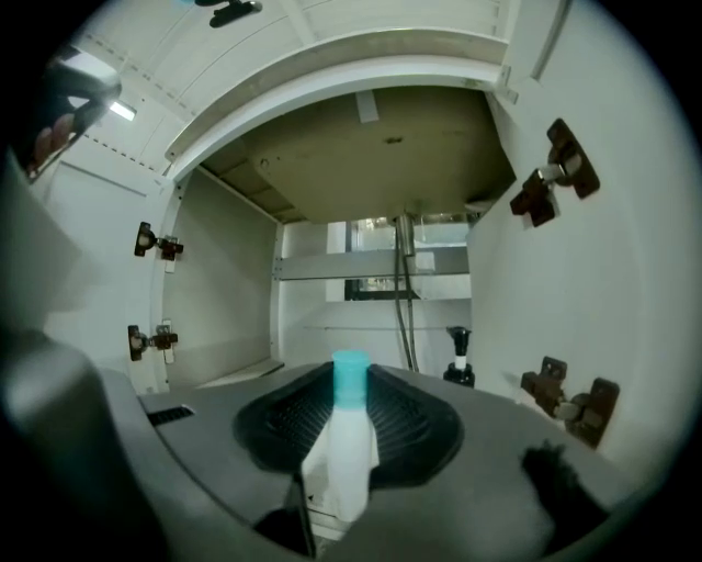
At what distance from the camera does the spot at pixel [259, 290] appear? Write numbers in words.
Fifty centimetres
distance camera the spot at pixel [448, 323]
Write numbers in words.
Forty-eight centimetres
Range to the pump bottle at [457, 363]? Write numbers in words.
Eleven centimetres
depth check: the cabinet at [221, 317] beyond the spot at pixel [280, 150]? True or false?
True
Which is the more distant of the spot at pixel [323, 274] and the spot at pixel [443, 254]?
The spot at pixel [323, 274]
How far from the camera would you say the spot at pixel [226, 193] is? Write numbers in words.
Thirty-six centimetres
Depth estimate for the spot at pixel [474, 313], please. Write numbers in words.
Twenty-six centimetres
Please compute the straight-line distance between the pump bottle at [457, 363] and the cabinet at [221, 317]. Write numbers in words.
Forty-nine centimetres
